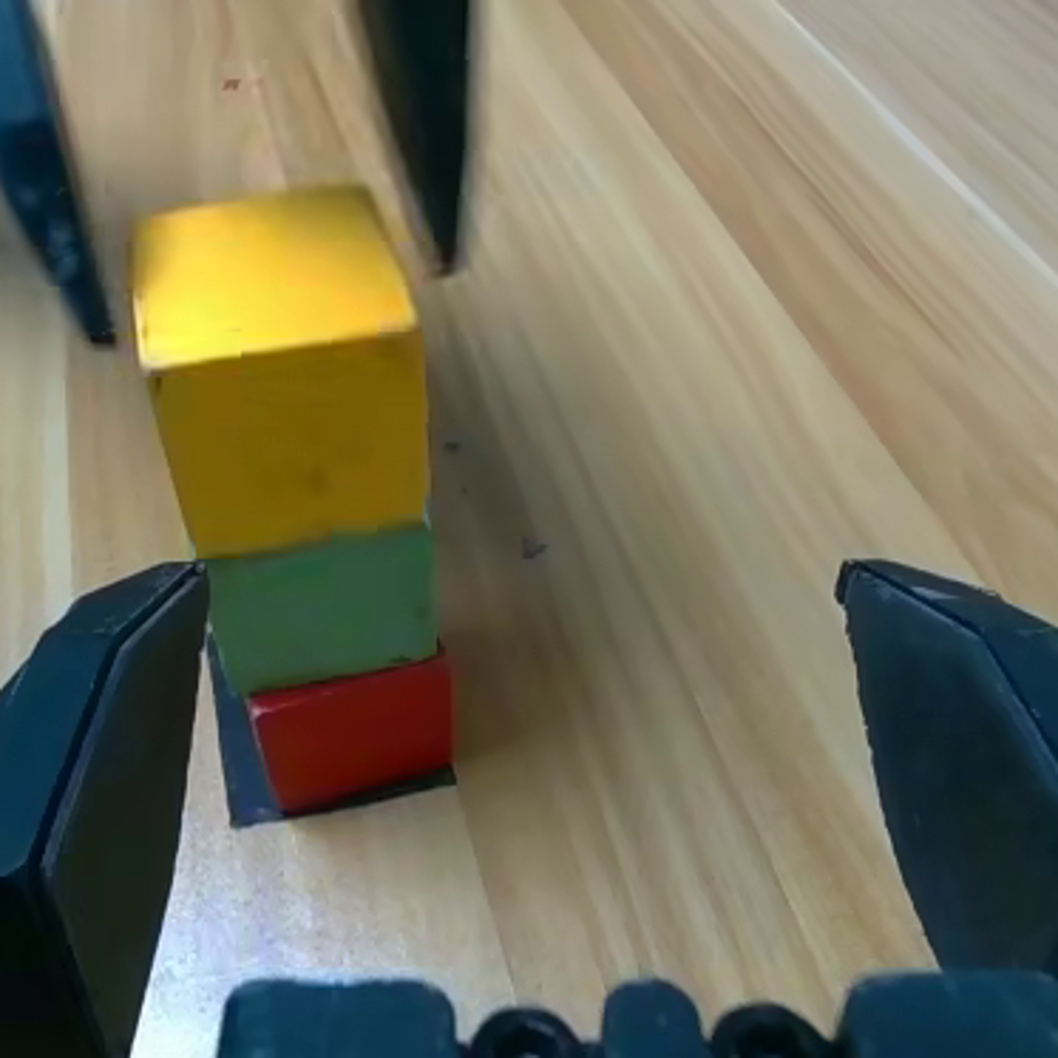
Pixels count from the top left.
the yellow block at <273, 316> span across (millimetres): 39
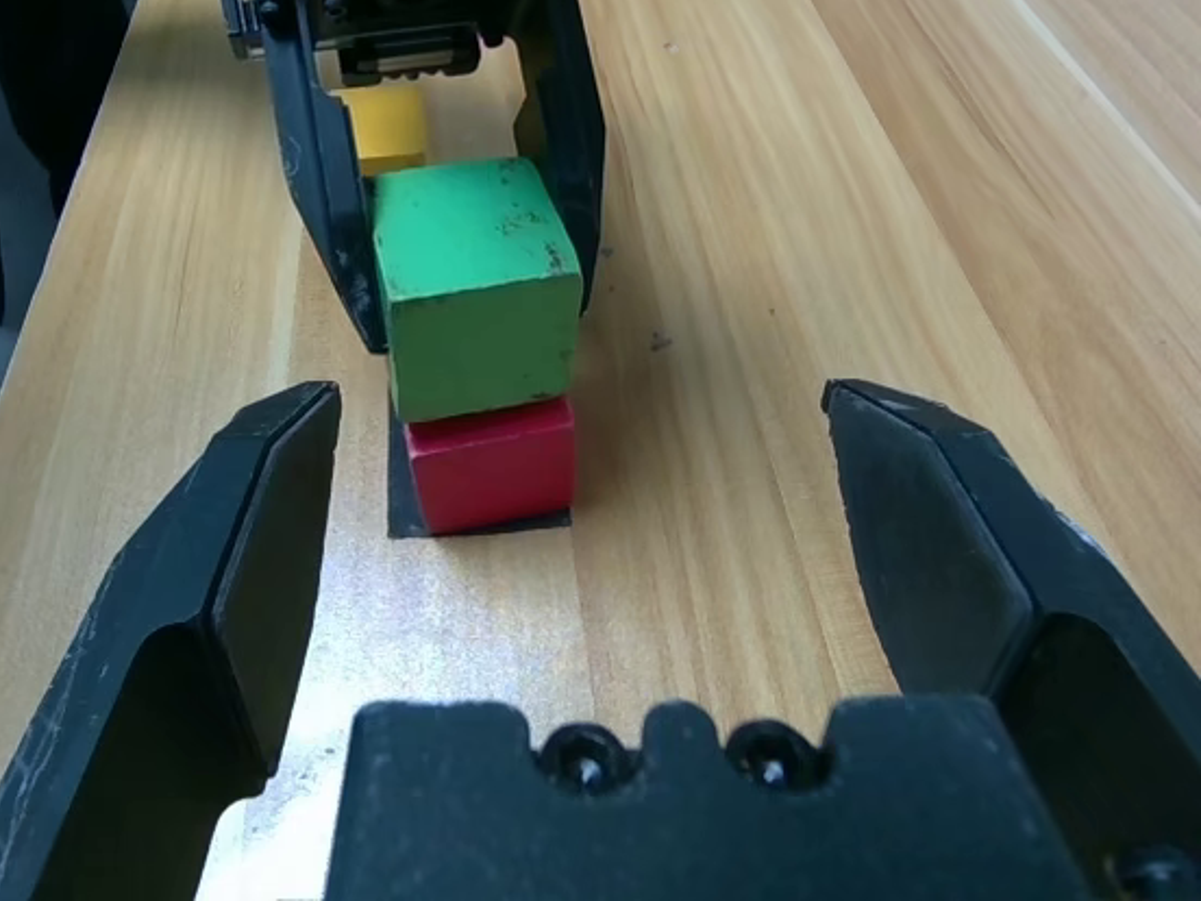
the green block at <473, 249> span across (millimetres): 40
